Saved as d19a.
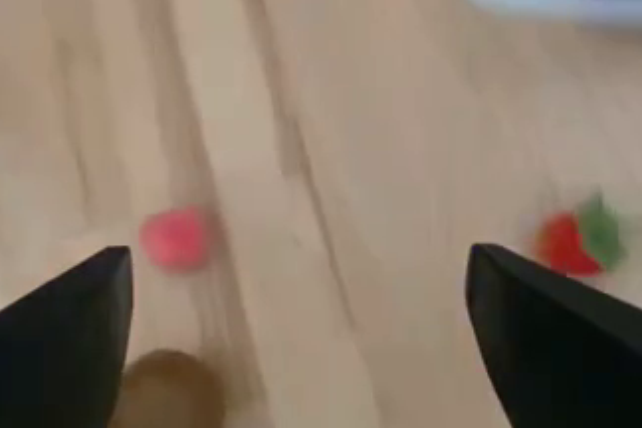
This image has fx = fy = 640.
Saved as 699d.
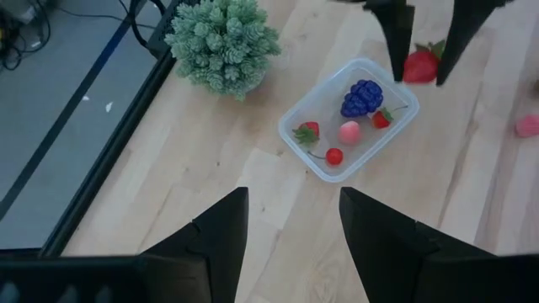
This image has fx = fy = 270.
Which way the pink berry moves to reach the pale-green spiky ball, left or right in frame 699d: left.
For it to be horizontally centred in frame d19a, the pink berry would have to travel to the right.
